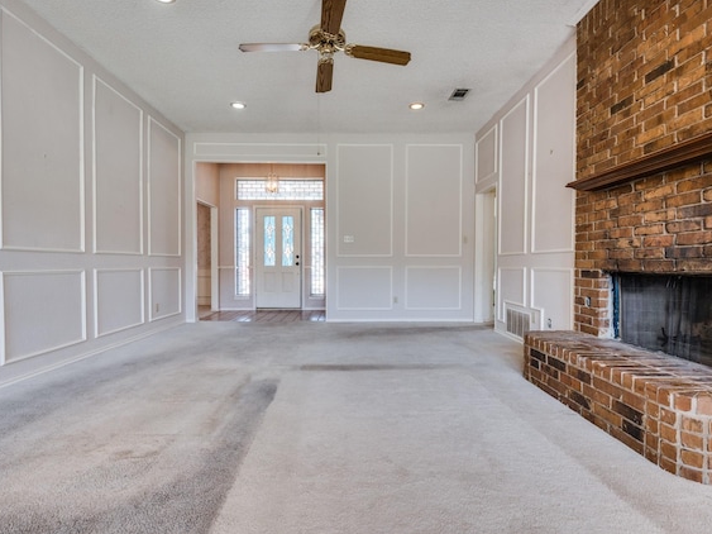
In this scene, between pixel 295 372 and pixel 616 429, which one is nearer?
pixel 616 429

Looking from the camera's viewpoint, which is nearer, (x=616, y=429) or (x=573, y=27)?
(x=616, y=429)

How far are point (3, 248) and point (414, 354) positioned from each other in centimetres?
323

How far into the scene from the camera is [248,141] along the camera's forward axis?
563cm

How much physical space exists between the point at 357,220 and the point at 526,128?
8.43 ft

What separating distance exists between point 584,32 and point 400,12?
1.43 m

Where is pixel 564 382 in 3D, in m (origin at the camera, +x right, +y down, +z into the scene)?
(1.23, 0.68, 2.23)

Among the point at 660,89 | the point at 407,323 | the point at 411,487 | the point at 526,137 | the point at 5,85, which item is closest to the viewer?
the point at 411,487

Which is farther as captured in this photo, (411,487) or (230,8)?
(230,8)

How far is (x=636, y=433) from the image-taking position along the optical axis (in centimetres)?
169

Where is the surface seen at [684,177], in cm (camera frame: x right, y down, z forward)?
(173, -47, 199)

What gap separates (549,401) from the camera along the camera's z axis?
2287 millimetres

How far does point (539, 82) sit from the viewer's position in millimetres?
3680

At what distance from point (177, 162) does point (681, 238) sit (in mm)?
5598

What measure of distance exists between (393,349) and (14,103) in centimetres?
357

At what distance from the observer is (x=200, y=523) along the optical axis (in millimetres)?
1234

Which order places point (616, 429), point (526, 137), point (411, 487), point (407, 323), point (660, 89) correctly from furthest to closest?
point (407, 323) → point (526, 137) → point (660, 89) → point (616, 429) → point (411, 487)

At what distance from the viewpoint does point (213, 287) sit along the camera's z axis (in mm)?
7227

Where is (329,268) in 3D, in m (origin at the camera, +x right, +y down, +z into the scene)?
(-0.40, 0.03, 5.70)

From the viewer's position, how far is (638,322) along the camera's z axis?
2.48 m

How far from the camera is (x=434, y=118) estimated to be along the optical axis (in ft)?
16.3

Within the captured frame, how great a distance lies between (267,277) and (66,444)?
5590 mm

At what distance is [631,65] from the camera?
2.42m
